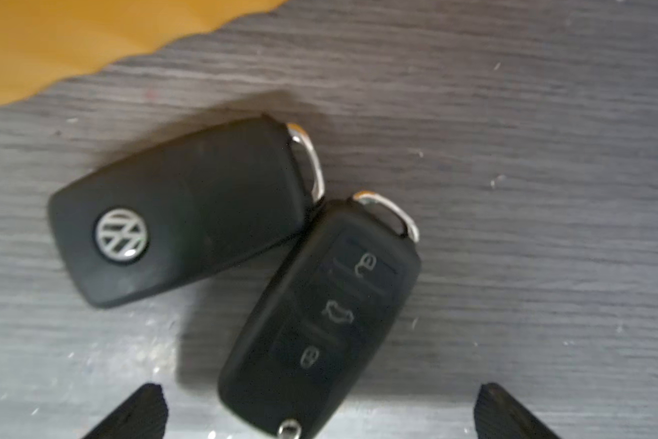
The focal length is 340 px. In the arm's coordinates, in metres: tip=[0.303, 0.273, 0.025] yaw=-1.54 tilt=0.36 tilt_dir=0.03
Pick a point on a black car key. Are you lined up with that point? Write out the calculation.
Black car key: pixel (326, 312)
Where the gripper would land: (333, 398)
Offset right in the image ≈ -0.001 m
Offset up in the image ≈ 0.027 m
Image right, in the arm's axes = (cos(yaw), sin(yaw)) = (cos(-1.54), sin(-1.54)) = (0.031, -1.000)
Image up, in the arm's axes = (-sin(yaw), cos(yaw)) = (1.000, 0.031)
Move = offset right × image right + offset up × image up = -0.001 × (0.031, -1.000) + 0.027 × (1.000, 0.031) = (0.027, 0.002) m
Goal = tip + move = (0.303, 0.273) + (0.027, 0.002) = (0.330, 0.275) m
Length of the move = √(0.027² + 0.002²) = 0.027 m
Lined up (within 0.02 m)? 0.027 ≥ 0.02, so no
